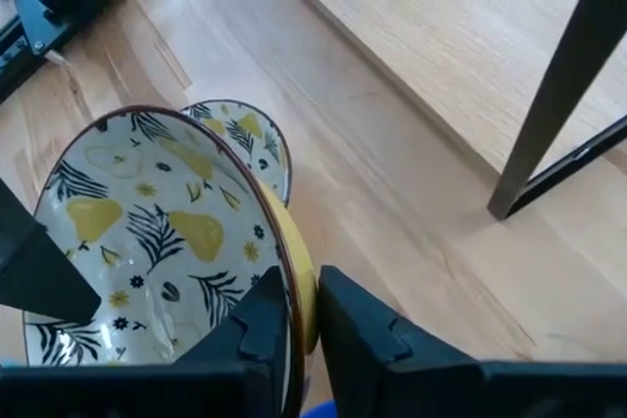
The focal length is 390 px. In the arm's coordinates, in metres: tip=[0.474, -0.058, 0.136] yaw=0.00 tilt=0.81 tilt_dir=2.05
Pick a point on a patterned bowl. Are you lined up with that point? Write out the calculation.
Patterned bowl: pixel (155, 214)
Going straight down, the gripper lands at: (390, 320)
Error right in the image ≈ -0.063 m
Error up in the image ≈ 0.032 m
Image right, in the arm's axes = (cos(yaw), sin(yaw)) = (cos(0.00), sin(0.00)) = (1.000, 0.000)
Image up, in the arm's axes = (-sin(yaw), cos(yaw)) = (0.000, 1.000)
Move = error right × image right + error up × image up = -0.063 × (1.000, 0.000) + 0.032 × (0.000, 1.000) = (-0.063, 0.032) m
New position = tip + move = (0.474, -0.058) + (-0.063, 0.032) = (0.411, -0.026) m
Length of the move = √((-0.063)² + 0.032²) = 0.071 m
Lined up (within 0.02 m)? 0.071 ≥ 0.02, so no
